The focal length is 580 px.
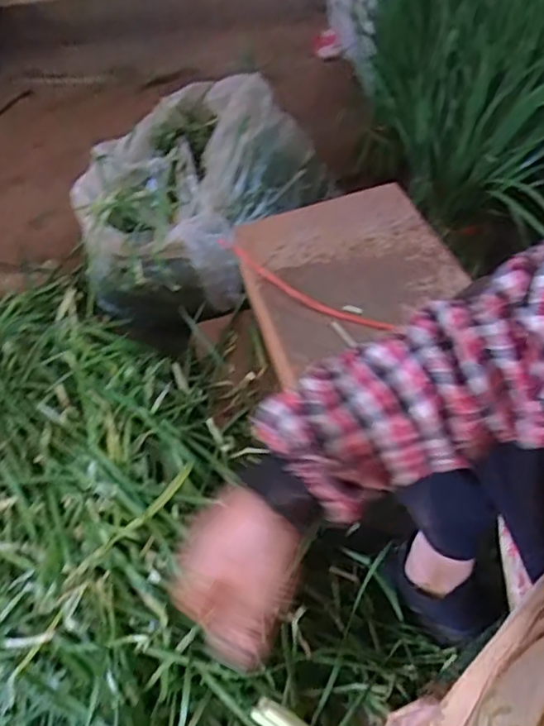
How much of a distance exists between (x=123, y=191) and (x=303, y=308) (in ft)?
1.301

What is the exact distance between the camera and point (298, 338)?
0.717 metres

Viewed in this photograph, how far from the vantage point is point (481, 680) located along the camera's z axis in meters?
0.463

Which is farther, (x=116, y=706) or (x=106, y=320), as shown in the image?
(x=106, y=320)

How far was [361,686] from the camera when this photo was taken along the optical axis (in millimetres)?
664

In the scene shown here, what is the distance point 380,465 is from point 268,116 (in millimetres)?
918

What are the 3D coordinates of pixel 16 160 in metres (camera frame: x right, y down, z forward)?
(-0.594, -0.469, 1.349)

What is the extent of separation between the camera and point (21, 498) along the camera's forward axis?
725 millimetres

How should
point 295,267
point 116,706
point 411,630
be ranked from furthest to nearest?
point 295,267 → point 411,630 → point 116,706

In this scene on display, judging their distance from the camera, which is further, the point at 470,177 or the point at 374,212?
the point at 470,177

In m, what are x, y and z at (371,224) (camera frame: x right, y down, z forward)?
(0.140, -0.195, 0.819)

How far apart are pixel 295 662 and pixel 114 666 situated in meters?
0.198

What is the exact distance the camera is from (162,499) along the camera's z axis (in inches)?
27.35

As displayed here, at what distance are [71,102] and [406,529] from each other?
1.512 m

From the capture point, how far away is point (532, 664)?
36.8 centimetres

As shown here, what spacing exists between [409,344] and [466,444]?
0.243 ft

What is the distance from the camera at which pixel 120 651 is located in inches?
25.13

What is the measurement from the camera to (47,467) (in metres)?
0.739

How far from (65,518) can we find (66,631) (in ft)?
0.421

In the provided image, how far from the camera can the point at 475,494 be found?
0.576m

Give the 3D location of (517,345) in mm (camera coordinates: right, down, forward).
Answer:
(142, -10, 336)

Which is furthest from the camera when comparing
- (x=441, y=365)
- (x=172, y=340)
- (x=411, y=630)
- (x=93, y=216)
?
(x=172, y=340)

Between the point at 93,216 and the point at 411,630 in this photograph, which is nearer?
the point at 411,630
